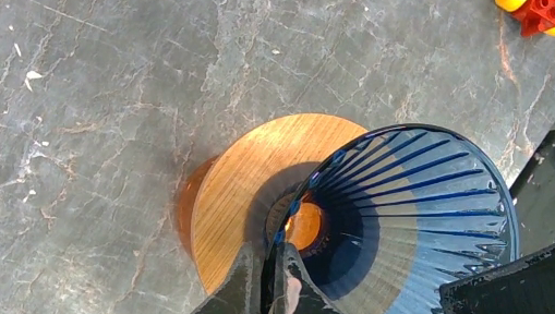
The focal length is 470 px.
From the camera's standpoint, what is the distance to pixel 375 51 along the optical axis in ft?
1.200

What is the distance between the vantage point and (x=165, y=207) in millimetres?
316

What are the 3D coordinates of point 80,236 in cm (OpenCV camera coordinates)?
(-12.7, 5.1, 29.9)

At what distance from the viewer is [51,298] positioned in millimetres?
293

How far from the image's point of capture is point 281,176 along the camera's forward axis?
0.189 m

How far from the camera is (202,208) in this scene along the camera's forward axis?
0.595 feet

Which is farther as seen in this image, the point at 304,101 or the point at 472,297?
the point at 304,101

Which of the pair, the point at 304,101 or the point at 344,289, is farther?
the point at 304,101

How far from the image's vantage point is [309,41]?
35.0 cm

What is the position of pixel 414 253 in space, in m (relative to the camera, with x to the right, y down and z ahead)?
(0.054, 0.038, 0.184)

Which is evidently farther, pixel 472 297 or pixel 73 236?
pixel 73 236

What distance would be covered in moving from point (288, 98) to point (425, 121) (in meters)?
0.115

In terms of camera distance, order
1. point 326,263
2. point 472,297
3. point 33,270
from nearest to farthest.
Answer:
1. point 472,297
2. point 326,263
3. point 33,270

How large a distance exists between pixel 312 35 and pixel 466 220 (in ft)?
0.699

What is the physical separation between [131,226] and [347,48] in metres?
0.201

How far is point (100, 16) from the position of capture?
30.8 centimetres

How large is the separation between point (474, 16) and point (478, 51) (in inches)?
1.11

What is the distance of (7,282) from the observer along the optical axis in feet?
0.938

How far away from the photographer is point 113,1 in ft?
1.017

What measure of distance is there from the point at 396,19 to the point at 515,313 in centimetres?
27.4

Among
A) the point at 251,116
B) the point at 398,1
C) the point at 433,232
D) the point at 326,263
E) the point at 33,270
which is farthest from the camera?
the point at 398,1

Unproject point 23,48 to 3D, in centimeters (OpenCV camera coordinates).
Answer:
(-15.6, -6.6, 29.3)

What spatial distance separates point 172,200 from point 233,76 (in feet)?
0.311
